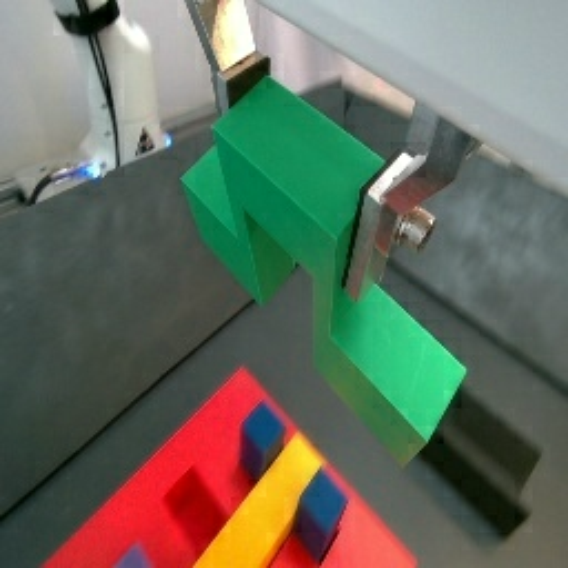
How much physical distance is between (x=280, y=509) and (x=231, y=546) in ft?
0.153

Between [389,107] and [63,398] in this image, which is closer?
[63,398]

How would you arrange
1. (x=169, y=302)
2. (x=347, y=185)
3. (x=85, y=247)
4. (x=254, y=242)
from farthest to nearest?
(x=169, y=302) > (x=85, y=247) > (x=254, y=242) > (x=347, y=185)

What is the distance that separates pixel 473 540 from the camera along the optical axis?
0.377 metres

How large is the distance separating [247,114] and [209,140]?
0.400 metres

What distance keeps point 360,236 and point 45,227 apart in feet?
1.291

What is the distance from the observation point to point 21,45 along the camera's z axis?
0.685 metres

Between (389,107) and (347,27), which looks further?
(389,107)

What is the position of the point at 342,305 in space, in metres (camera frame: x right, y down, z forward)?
(0.029, 0.006, 0.156)

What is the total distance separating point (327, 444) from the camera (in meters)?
0.427

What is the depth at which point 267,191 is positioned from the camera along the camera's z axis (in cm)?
13.4

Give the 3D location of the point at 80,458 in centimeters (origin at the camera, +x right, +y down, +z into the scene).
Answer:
(-22.3, 14.6, 39.0)

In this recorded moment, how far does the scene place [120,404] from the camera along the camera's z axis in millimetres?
421

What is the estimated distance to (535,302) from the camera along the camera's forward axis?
0.534 metres

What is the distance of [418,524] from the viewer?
38.2 centimetres

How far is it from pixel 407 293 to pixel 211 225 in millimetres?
474

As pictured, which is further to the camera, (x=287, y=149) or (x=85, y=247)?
(x=85, y=247)

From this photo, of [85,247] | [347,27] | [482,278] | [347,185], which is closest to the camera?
[347,27]

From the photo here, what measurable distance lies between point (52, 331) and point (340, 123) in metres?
0.583

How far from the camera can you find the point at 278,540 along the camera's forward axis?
0.956 feet

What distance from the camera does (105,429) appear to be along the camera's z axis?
1.353ft

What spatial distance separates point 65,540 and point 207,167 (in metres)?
0.324

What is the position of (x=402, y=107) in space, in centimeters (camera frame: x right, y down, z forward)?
(25.0, -26.7, 68.8)
